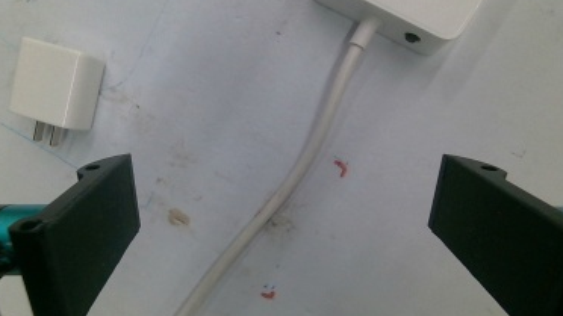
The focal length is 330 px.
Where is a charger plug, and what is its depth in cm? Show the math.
Location: (58, 89)
Endpoints: (46, 122), (65, 48)
Size in pixels = sqrt((65 - 46)**2 + (122 - 48)**2) = 76 px
True size ~ 4.8 cm
Depth = focal length * true size / size in pixels = 330 * 4.8 / 76 = 20.8 cm
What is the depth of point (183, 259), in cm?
22.5
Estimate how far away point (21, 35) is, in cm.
23.0
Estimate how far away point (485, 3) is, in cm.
19.0
